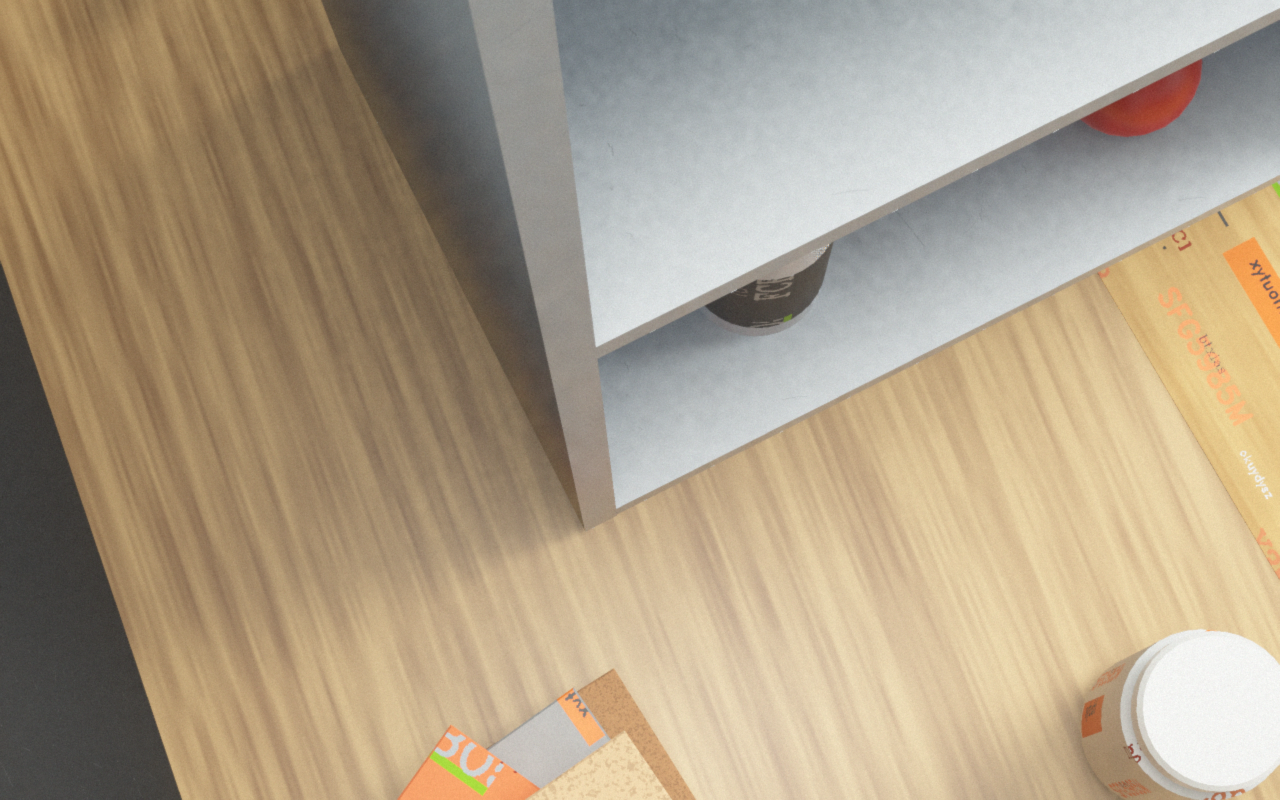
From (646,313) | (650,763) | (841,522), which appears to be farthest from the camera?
(841,522)

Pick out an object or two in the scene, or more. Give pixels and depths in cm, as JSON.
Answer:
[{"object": "jar", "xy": [1185, 719], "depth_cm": 85.2}]

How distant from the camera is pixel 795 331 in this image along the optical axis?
0.983 meters

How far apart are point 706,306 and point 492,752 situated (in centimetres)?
21.1

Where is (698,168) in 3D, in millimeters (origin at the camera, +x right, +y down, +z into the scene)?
(17, -69, 691)

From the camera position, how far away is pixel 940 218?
3.256 feet

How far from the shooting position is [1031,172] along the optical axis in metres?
0.996

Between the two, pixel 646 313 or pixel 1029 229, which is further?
pixel 1029 229

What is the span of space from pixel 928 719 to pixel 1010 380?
0.149 meters

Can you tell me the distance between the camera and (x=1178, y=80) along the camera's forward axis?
3.129 feet

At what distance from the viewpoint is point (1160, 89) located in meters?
0.952

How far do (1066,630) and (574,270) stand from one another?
0.449 meters

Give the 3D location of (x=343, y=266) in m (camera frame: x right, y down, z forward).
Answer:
(-0.129, -0.058, 1.007)

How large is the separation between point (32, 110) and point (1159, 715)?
1.796 ft

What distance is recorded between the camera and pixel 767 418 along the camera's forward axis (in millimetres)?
975

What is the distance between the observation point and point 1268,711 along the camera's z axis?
85.2cm

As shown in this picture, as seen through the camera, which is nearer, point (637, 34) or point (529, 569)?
point (637, 34)

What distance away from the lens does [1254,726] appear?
85.1cm
